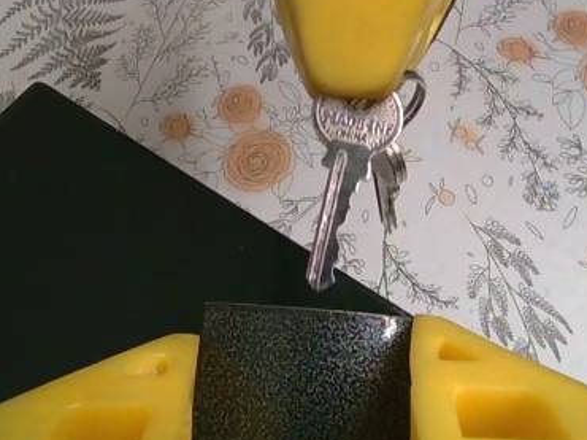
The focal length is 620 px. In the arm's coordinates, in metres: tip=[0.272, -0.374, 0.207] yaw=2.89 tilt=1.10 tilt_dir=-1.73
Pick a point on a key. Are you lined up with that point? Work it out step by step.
Key: pixel (330, 204)
Going straight down, the gripper lands at: (296, 359)
Error right in the image ≈ 0.006 m
Error up in the image ≈ 0.024 m
Image right, in the arm's axes = (cos(yaw), sin(yaw)) = (cos(2.89), sin(2.89)) = (-0.969, 0.249)
Image up, in the arm's axes = (-sin(yaw), cos(yaw)) = (-0.249, -0.969)
Move = error right · image right + error up · image up = 0.006 · (-0.969, 0.249) + 0.024 · (-0.249, -0.969) = (-0.012, -0.022) m
Target = tip + move = (0.272, -0.374) + (-0.012, -0.022) = (0.260, -0.396) m
Length of the move = √((-0.012)² + (-0.022)²) = 0.025 m
Lined up (within 0.02 m)? 0.025 ≥ 0.02, so no
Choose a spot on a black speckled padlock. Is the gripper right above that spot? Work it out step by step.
Black speckled padlock: pixel (306, 426)
Going straight down, the gripper lands at: (296, 359)
Error right in the image ≈ 0.002 m
Error up in the image ≈ -0.011 m
Image right, in the arm's axes = (cos(yaw), sin(yaw)) = (cos(2.89), sin(2.89)) = (-0.969, 0.249)
Image up, in the arm's axes = (-sin(yaw), cos(yaw)) = (-0.249, -0.969)
Move = error right · image right + error up · image up = 0.002 · (-0.969, 0.249) + (-0.011) · (-0.249, -0.969) = (0.001, 0.011) m
Target = tip + move = (0.272, -0.374) + (0.001, 0.011) = (0.273, -0.363) m
Length of the move = √(0.001² + 0.011²) = 0.011 m
Lined up (within 0.02 m)? 0.011 < 0.02, so yes
